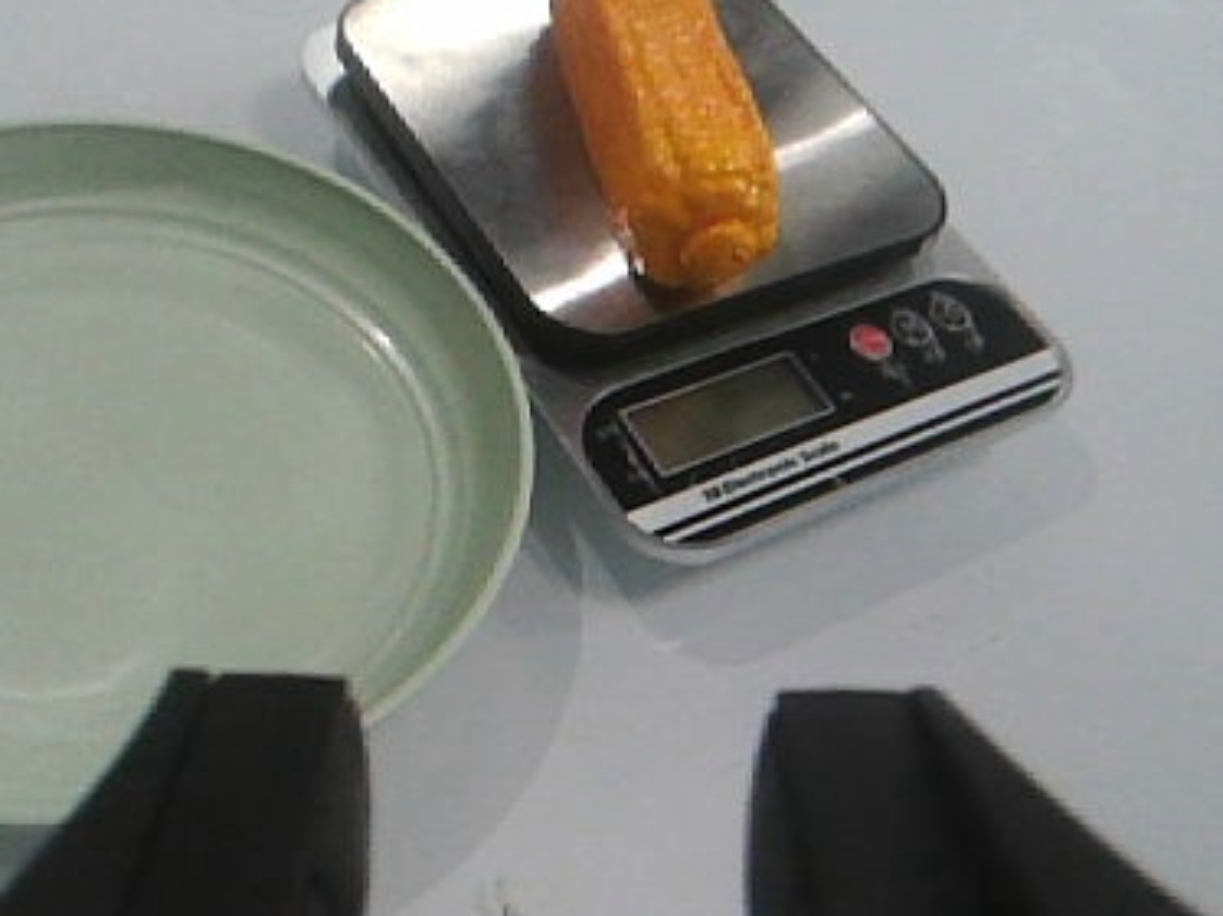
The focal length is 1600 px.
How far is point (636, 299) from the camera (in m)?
0.403
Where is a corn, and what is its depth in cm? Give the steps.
Location: (658, 89)
Edge pixels: (578, 120), (737, 59)
Size in pixels = sqrt((737 - 578)^2 + (120 - 59)^2) = 170 px
Physical size ≈ 4.4 cm
Depth = focal length * physical size / size in pixels = 1600 * 4.4 / 170 = 41.4 cm
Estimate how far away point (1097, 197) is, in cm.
52.7
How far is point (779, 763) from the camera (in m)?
0.105
